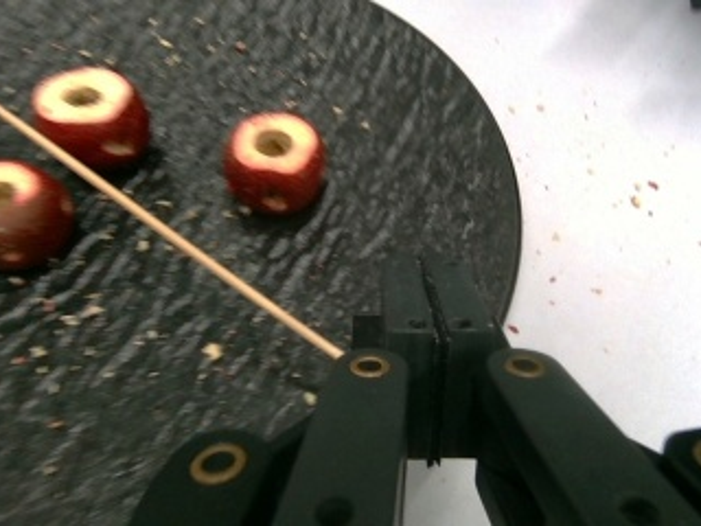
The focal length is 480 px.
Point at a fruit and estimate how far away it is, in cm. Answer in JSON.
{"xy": [1, 204], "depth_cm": 12.2}
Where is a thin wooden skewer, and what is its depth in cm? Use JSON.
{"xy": [272, 310], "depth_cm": 13.1}
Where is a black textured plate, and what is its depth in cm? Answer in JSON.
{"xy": [62, 382], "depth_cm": 11.5}
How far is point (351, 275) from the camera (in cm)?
13.9
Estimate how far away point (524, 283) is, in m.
0.157
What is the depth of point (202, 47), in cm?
17.9
